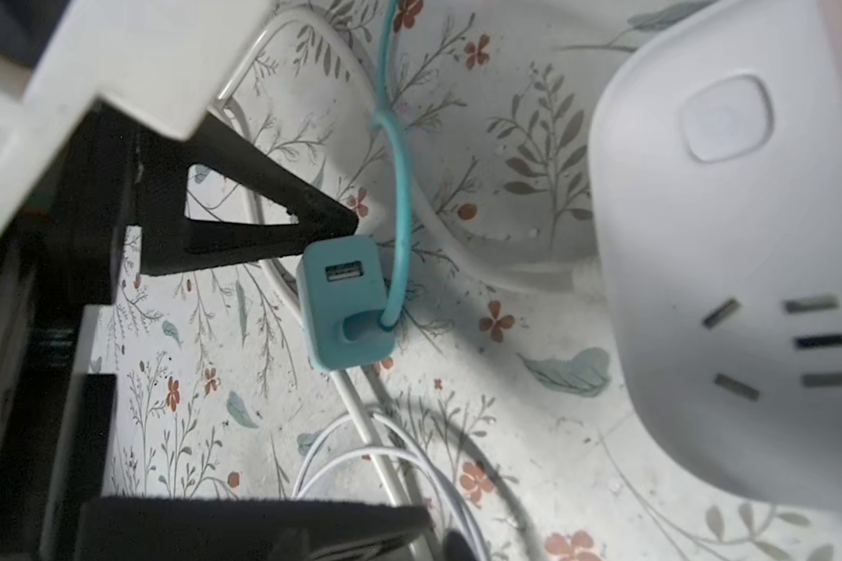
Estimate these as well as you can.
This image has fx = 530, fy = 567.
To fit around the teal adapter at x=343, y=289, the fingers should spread 1.1in.
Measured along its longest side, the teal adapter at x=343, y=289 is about 1.6in.
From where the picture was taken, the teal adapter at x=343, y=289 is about 6.8in away.
